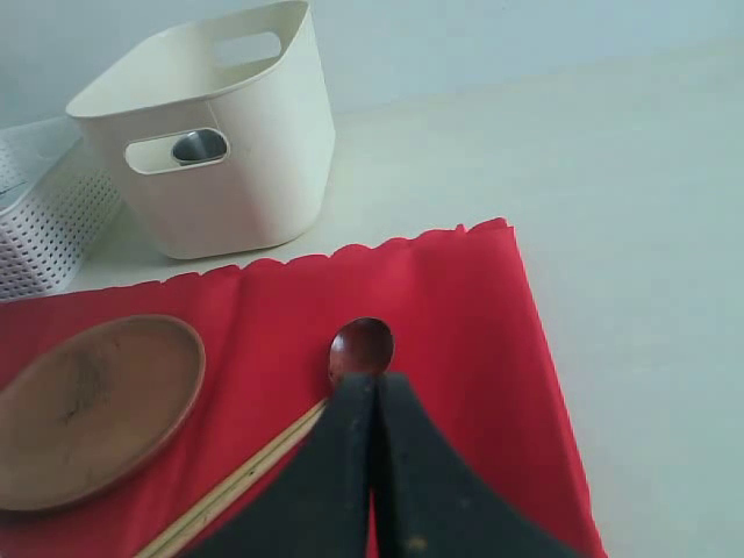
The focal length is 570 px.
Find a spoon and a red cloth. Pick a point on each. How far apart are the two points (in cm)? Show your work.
Spoon: pixel (363, 345), depth ≈ 35.7 cm
Red cloth: pixel (450, 291), depth ≈ 38.4 cm
Offset in the image plane ≈ 6.7 cm
Depth offset = 38.4 - 35.7 = 2.7 cm
Distance = sqrt(offset in the image plane^2 + depth offset^2) = sqrt(6.7^2 + 2.7^2) = 7.2 cm
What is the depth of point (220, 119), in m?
0.407
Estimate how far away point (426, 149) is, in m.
0.571
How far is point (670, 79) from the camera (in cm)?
57.4
